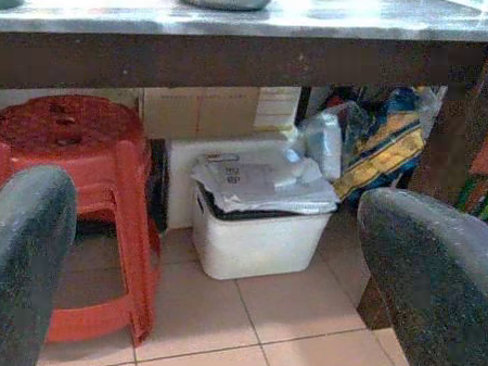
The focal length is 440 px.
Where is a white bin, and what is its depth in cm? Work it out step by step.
Location: (258, 245)
Endpoints: (193, 230), (313, 253)
Size in the image = sqrt((313 - 193)**2 + (253 - 230)**2) = 122 px
Actual size ~ 32.3 cm
Depth = focal length * actual size / size in the image = 440 * 32.3 / 122 = 116.5 cm
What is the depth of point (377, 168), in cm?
111.0
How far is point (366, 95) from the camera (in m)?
1.273
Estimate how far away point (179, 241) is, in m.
1.271
